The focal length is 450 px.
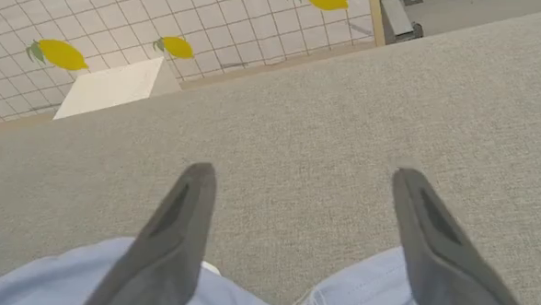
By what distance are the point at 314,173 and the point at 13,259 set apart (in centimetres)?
22.8

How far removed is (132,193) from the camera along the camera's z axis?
351mm

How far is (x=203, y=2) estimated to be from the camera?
32.76 inches

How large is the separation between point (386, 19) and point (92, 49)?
1.959 ft

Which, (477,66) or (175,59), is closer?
(477,66)

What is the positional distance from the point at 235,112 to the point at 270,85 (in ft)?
0.146

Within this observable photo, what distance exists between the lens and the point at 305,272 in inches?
10.21

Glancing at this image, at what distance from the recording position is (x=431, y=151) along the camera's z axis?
0.967ft

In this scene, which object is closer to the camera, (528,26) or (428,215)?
(428,215)

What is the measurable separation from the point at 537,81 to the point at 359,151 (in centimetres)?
13.9

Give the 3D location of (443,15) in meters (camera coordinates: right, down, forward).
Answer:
(0.366, -0.290, 0.937)

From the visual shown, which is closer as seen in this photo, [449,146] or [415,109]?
[449,146]

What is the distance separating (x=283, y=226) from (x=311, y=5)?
623 millimetres

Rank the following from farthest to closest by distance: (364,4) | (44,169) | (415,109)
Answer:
(364,4) → (44,169) → (415,109)

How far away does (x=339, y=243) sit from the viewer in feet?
0.872

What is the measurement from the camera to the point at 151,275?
0.258ft

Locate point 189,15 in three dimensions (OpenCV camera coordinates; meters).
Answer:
(-0.151, -0.258, 0.851)

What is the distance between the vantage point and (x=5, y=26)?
89.1 centimetres

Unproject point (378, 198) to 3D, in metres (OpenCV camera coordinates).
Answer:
(0.067, 0.029, 0.280)

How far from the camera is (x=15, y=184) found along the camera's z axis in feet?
1.348

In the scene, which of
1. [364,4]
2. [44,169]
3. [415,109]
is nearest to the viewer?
[415,109]

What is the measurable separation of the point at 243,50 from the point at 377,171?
0.655m

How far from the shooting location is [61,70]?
963 millimetres
